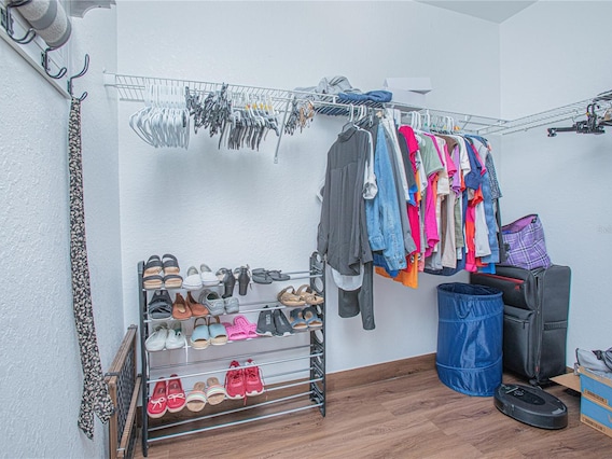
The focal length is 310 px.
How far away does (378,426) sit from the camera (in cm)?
173

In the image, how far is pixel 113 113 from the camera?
1.49m

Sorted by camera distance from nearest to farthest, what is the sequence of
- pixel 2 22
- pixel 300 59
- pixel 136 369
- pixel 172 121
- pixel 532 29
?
pixel 2 22, pixel 172 121, pixel 136 369, pixel 300 59, pixel 532 29

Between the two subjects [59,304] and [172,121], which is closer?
[59,304]

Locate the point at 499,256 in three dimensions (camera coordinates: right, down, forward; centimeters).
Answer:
(111, 16, 184)

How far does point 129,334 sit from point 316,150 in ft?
4.86

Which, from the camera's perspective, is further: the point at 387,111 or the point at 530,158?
the point at 530,158

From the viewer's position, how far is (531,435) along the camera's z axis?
167 centimetres

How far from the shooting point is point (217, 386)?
1.59 m

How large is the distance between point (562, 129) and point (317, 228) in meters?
1.56

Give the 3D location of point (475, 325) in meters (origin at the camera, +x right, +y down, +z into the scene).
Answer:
(1.06, 0.60, 2.01)

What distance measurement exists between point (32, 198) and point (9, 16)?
0.37 meters

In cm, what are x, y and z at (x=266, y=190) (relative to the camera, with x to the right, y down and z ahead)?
(-24, -24, 186)

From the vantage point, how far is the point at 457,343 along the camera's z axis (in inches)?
81.6

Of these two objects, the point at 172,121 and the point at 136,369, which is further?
the point at 136,369

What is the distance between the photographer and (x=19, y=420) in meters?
0.61

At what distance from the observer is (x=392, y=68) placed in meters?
2.23

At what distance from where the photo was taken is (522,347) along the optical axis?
82.6 inches

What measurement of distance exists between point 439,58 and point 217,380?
105 inches

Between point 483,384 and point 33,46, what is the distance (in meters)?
2.61

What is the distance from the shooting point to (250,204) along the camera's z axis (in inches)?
72.0

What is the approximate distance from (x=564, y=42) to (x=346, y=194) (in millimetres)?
1999

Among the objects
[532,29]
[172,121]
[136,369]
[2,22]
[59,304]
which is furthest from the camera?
[532,29]
